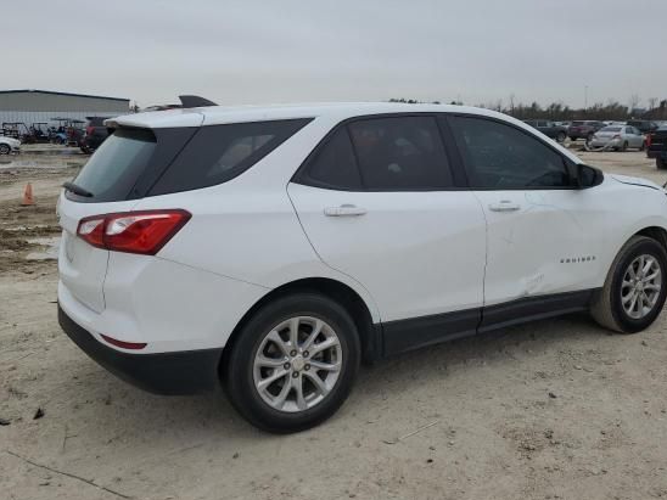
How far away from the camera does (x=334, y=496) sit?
2923 mm

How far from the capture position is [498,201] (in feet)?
13.0

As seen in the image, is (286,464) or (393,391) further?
(393,391)

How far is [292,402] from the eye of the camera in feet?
11.3

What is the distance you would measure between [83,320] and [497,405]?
2347 millimetres

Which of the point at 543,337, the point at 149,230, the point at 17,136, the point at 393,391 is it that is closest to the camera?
the point at 149,230

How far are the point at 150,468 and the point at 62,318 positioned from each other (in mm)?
1017

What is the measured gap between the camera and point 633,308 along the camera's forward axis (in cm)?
484

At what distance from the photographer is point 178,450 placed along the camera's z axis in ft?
11.1

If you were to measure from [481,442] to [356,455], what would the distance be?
2.19 ft

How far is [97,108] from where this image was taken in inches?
2746

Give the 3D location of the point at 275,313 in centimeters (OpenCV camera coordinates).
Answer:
(-29, 32, 324)

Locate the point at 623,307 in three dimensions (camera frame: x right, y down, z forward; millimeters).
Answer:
(2179, 429, 4761)

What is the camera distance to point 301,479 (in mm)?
3067

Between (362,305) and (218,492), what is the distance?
1214mm

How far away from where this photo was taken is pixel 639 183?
498 centimetres

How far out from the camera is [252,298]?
316 centimetres

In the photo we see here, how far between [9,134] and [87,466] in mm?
49661

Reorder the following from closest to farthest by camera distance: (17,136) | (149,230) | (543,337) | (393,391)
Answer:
(149,230) → (393,391) → (543,337) → (17,136)

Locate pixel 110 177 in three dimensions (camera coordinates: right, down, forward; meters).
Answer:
(-1.13, -0.37, 3.28)

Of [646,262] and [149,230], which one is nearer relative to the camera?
[149,230]

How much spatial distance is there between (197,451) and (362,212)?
4.98 ft

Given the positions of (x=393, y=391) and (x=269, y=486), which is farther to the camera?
(x=393, y=391)
